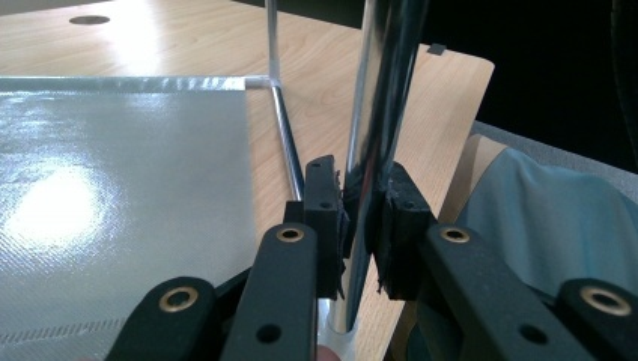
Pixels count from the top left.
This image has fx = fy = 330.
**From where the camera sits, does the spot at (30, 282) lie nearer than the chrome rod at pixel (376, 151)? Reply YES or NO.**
NO

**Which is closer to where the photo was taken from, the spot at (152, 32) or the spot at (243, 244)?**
the spot at (243, 244)

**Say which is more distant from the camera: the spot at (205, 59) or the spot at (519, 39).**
the spot at (519, 39)

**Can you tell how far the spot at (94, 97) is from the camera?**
28.2 cm

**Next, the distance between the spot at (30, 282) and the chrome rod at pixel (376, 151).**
16.9 cm

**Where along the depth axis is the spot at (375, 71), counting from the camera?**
6.8 cm

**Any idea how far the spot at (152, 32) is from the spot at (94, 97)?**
19.5 cm

